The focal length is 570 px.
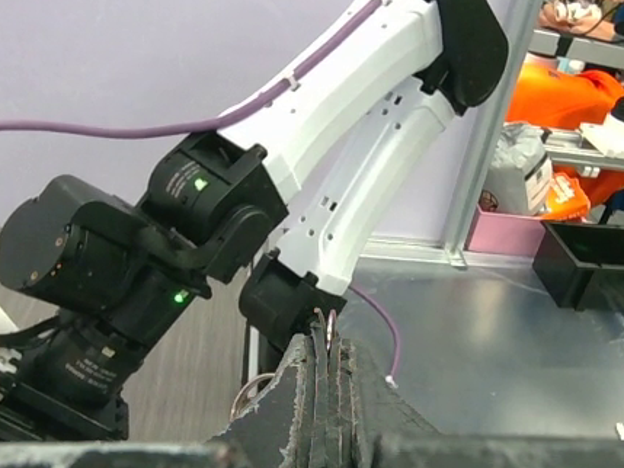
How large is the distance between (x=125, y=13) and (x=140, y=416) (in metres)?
0.451

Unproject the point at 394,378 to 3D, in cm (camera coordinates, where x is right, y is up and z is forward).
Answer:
(9.1, -15.9, 61.2)

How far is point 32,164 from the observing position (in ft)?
2.497

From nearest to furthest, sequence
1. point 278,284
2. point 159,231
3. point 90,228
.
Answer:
point 90,228 < point 159,231 < point 278,284

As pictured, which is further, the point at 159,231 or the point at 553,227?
the point at 553,227

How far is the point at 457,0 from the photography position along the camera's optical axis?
40.9 centimetres

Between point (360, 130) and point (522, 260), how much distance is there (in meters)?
0.477

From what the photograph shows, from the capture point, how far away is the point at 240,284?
28.50 inches

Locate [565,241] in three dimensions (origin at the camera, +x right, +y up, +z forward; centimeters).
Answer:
(37.1, -1.2, 81.9)

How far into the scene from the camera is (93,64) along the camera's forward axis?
70.8 centimetres

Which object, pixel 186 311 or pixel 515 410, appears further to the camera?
pixel 186 311

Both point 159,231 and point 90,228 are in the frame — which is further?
point 159,231

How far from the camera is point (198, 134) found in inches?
15.12

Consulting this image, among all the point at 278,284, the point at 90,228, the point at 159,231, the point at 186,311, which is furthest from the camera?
the point at 186,311

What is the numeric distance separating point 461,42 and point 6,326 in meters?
0.371

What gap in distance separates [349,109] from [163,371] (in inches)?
13.31

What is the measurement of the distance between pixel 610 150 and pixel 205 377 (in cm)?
106.1

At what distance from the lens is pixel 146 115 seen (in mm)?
741

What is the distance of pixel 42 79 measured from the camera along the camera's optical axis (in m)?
0.713

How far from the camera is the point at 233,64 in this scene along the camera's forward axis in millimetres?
717

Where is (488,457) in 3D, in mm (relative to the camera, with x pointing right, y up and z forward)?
(10, -13, 32)

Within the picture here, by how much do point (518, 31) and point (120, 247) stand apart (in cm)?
56.9

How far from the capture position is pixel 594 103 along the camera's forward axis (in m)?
1.363
